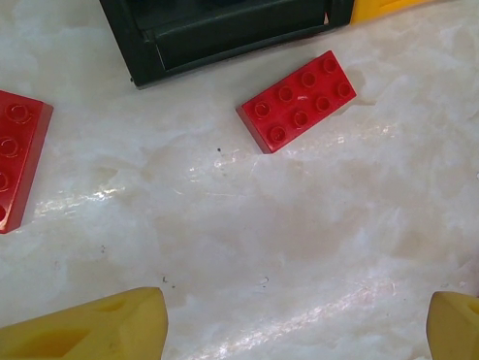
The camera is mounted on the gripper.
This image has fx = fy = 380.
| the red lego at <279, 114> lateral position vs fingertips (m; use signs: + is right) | -0.010 |
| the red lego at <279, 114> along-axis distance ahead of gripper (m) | 0.140 |
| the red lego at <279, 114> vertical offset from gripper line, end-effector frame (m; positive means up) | 0.005 |
